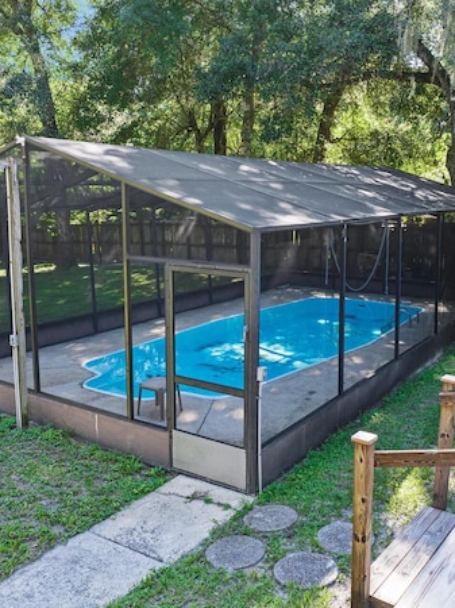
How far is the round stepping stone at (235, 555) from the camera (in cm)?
355.9
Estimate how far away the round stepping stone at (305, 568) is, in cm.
335.9
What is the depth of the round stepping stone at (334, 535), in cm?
365.6
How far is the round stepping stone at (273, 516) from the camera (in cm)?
392.0
